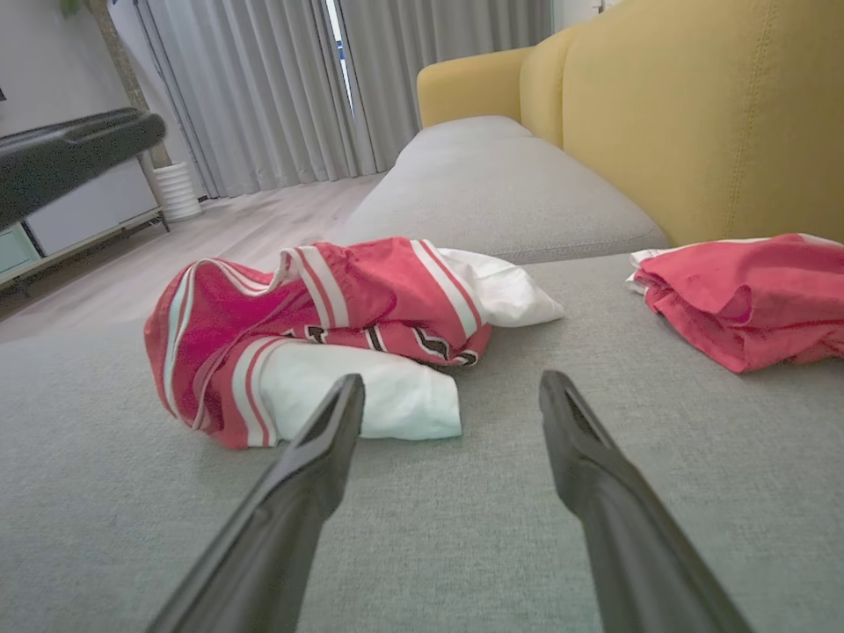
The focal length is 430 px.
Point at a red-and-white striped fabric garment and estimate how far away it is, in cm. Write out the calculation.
Pixel: (372, 295)
Opposite edges: (156, 385), (447, 266)
Size in the image = sqrt((447 - 156)**2 + (385 - 266)**2) = 314 px
Real size ~ 17.3 cm
Depth = focal length * real size / size in the image = 430 * 17.3 / 314 = 23.7 cm
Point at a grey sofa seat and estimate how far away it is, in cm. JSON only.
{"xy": [485, 192], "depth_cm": 78.1}
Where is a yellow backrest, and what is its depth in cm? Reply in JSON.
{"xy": [774, 117], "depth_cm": 47.1}
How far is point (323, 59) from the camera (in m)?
3.236
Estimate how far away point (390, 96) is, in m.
3.358
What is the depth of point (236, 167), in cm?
367.5
